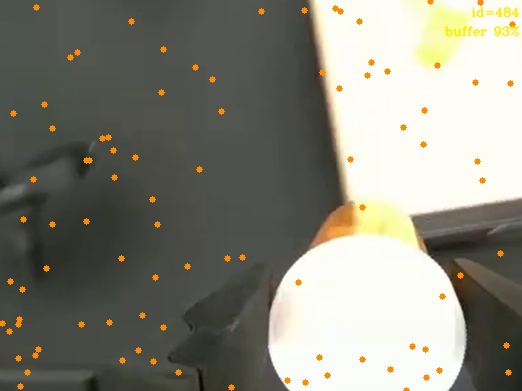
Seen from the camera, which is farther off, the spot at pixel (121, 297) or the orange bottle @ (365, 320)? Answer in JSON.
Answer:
{"answer": "spot at pixel (121, 297)"}
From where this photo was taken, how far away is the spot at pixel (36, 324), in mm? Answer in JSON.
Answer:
{"answer_mm": 404}
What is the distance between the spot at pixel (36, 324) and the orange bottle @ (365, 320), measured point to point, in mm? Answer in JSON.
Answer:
{"answer_mm": 391}
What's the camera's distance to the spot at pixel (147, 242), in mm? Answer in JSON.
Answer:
{"answer_mm": 412}
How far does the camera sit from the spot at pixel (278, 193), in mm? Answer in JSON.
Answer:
{"answer_mm": 410}
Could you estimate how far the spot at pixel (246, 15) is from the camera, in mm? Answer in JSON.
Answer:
{"answer_mm": 459}
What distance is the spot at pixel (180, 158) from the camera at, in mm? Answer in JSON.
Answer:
{"answer_mm": 428}
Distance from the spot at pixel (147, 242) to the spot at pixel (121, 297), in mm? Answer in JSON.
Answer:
{"answer_mm": 53}
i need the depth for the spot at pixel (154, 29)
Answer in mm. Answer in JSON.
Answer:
{"answer_mm": 464}
